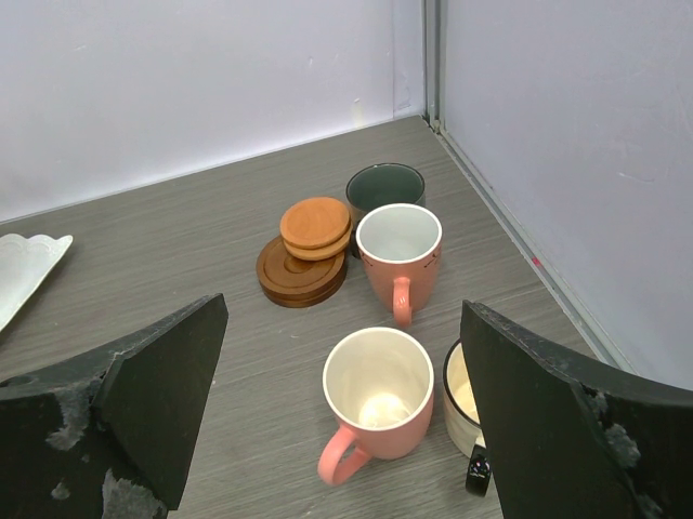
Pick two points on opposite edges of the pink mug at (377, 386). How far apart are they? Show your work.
Physical span ≈ 9.8 cm
Endpoints: (374, 456), (380, 328)
Span in pixels = √((380 − 374)² + (456 − 328)²) = 128 px
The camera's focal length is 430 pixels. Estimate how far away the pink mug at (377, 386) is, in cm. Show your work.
Distance from the camera = focal length × physical span / span in pixels = 430 × 9.8 / 128 = 32.9 cm
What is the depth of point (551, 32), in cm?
42.0
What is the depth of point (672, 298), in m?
0.353
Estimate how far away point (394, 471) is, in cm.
35.9
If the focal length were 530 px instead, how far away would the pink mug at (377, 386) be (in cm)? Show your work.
Distance from the camera = focal length × physical span / span in pixels = 530 × 9.8 / 128 = 40.6 cm
